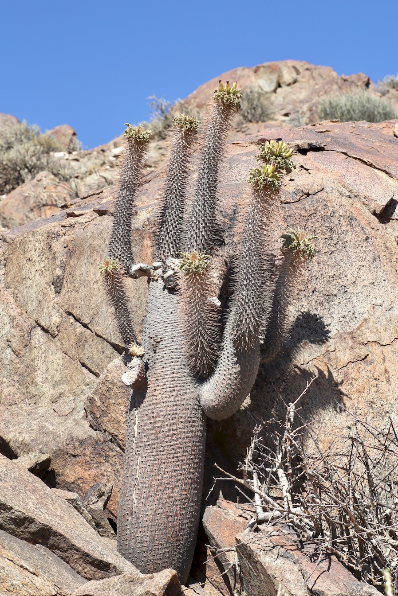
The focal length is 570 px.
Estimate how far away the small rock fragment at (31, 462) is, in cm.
432.4
